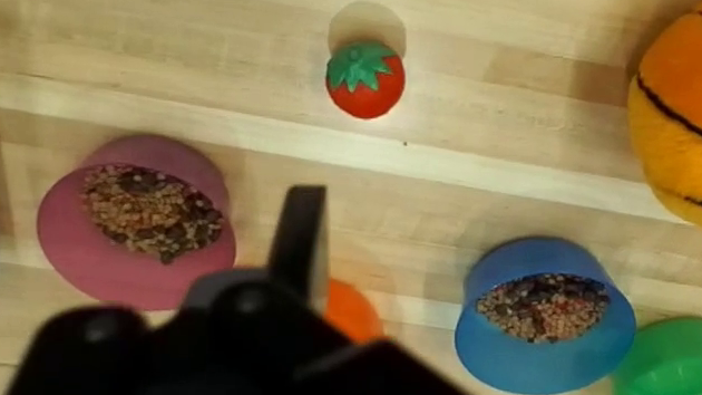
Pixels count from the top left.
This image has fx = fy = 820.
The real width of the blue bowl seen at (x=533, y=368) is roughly 12.0 centimetres.
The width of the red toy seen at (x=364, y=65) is 4.2 centimetres.
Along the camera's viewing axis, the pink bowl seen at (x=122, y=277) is 54.2 centimetres out.
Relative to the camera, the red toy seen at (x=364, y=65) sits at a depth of 44.0 centimetres.
